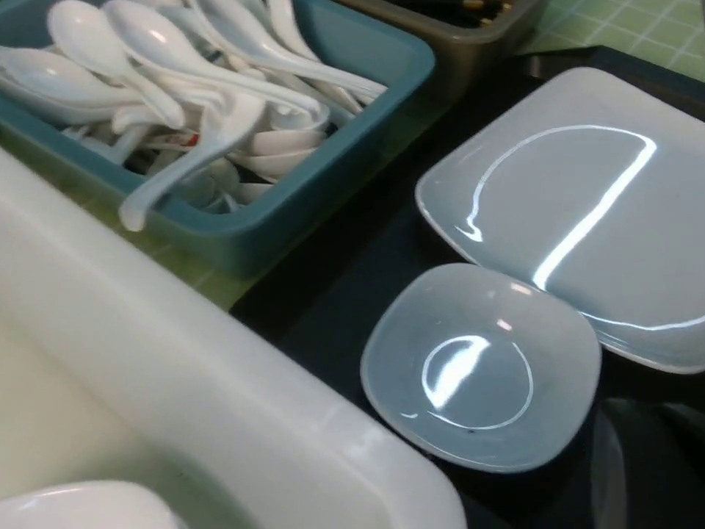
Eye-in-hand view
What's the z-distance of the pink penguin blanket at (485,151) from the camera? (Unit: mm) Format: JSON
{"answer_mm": null}

